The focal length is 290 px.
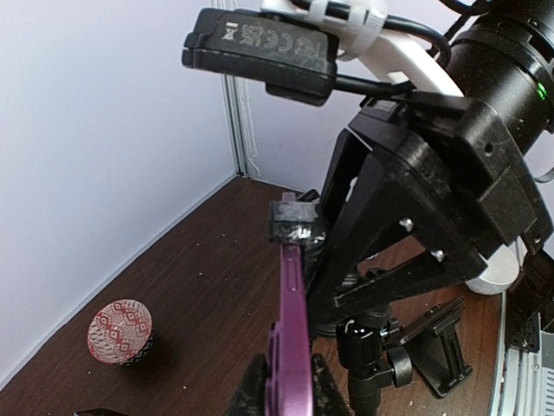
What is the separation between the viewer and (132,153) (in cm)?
53.8

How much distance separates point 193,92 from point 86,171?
31.6 cm

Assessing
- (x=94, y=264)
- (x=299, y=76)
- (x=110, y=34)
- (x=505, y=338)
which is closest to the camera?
(x=299, y=76)

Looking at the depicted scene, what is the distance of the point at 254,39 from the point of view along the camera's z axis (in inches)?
3.09

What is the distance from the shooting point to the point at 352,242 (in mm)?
98

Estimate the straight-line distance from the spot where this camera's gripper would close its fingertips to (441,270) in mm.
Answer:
68

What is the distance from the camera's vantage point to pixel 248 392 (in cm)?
6.8

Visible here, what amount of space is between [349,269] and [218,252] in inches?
19.74

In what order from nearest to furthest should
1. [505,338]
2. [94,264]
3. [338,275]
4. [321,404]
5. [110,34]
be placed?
[321,404] → [338,275] → [505,338] → [110,34] → [94,264]

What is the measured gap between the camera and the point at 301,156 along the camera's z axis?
755 mm

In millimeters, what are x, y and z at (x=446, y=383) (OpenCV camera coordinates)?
(225, 231, 318)

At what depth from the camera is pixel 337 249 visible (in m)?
0.10

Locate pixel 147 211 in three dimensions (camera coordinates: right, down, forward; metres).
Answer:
(-0.310, -0.012, 0.611)

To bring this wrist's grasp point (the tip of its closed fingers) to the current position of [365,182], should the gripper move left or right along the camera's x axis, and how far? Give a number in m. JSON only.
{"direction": "right", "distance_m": 0.025}

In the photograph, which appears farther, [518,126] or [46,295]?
[46,295]

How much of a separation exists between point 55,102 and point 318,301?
0.53 metres

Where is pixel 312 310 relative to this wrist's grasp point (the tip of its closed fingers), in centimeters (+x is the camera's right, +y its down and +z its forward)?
(1.1, -1.3, 2.8)

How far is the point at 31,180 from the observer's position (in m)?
0.36

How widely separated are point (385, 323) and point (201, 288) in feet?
1.37

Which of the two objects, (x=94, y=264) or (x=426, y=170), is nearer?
(x=426, y=170)

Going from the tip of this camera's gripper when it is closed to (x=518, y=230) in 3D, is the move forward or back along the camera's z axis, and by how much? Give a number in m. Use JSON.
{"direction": "back", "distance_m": 0.020}

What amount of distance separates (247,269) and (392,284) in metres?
0.45

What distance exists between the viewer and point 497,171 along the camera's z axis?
0.209 feet

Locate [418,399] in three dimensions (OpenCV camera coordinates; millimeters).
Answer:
(184, 250, 317)

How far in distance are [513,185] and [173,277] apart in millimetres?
556

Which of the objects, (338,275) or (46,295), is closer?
(338,275)

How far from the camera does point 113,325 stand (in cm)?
41.2
